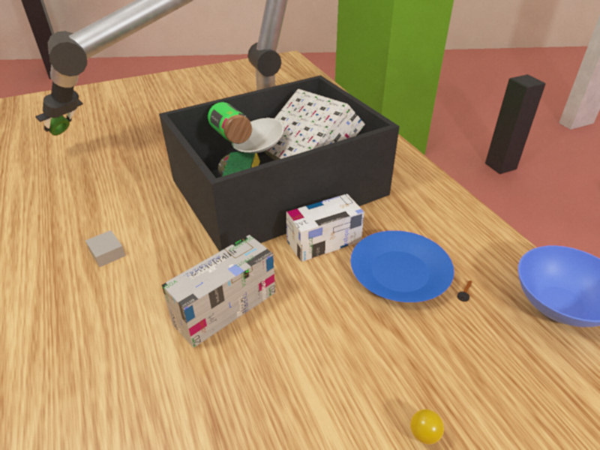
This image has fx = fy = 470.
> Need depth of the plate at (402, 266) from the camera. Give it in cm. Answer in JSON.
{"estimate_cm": 87.7}
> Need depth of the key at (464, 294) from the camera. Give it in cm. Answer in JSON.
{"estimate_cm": 82.4}
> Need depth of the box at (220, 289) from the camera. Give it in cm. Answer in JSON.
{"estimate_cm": 72.3}
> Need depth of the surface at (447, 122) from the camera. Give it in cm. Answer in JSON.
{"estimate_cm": 267.5}
